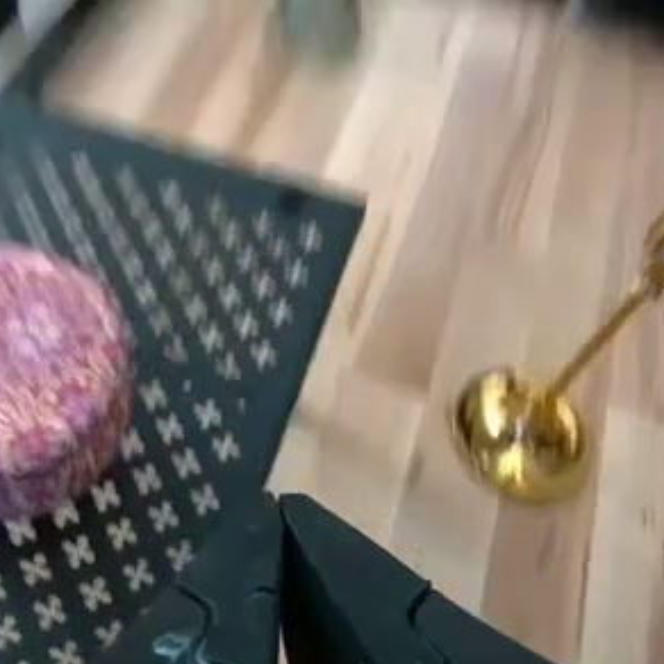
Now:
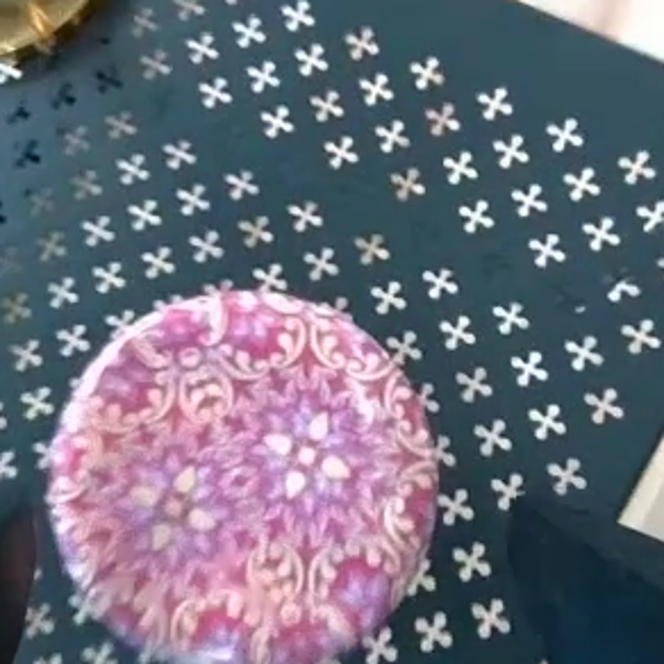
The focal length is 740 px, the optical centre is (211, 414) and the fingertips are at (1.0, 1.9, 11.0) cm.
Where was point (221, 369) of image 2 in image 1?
out of view
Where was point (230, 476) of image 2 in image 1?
out of view
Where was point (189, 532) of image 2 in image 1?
out of view
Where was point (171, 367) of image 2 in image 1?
out of view
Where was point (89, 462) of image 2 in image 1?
out of view
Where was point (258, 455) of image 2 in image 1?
[0, 335]
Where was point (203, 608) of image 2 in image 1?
out of view
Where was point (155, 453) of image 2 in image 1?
out of view
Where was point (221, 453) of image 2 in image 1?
out of view
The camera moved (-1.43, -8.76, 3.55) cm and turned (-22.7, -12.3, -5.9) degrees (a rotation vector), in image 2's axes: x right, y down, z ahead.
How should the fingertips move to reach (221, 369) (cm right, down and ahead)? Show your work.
Match in image 1: out of view, so can't triangulate
Depth ≈ 11.7 cm
Right of the camera = (x - centre x) * depth / focal length = (221 - 211) * 11.7 / 740 = 0.2 cm
Down from the camera = (y - centre y) * depth / focal length = (369 - 414) * 11.7 / 740 = -0.7 cm
From the fingertips = (right, down, depth) - fingertips = (0.2, -0.7, 11.7) - (1.0, 1.9, 11.0) = (-0.8, -2.6, 0.7) cm
Between the fingers? no
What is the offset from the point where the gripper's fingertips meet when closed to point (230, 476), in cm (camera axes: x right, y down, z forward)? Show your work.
Match in image 1: out of view, so can't triangulate
Depth ≈ 11.5 cm
Right of the camera = (x - centre x) * depth / focal length = (230 - 211) * 11.5 / 740 = 0.3 cm
Down from the camera = (y - centre y) * depth / focal length = (476 - 414) * 11.5 / 740 = 1.0 cm
From the fingertips = (right, down, depth) - fingertips = (0.3, 1.0, 11.5) - (1.0, 1.9, 11.0) = (-0.7, -0.9, 0.5) cm
Between the fingers? maybe
